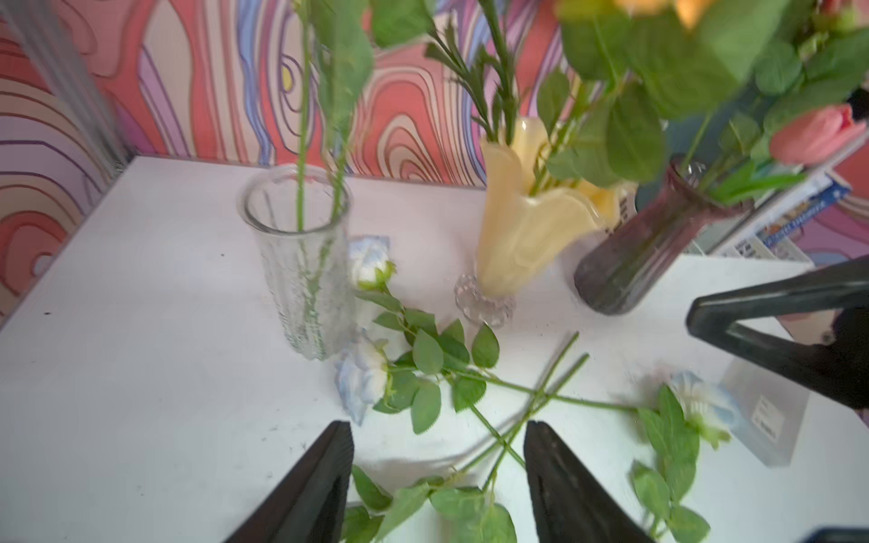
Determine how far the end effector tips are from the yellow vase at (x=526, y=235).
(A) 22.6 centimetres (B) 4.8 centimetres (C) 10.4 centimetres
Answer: (A)
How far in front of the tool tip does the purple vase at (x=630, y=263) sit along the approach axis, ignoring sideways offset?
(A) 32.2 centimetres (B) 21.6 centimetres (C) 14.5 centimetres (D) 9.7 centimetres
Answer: (A)
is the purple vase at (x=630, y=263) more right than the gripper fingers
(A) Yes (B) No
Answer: (A)
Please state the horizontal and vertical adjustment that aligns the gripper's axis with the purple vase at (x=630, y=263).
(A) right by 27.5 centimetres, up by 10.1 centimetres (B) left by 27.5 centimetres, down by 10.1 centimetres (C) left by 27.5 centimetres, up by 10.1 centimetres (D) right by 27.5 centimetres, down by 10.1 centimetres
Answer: (D)
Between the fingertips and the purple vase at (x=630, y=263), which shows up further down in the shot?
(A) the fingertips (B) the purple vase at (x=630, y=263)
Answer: (A)
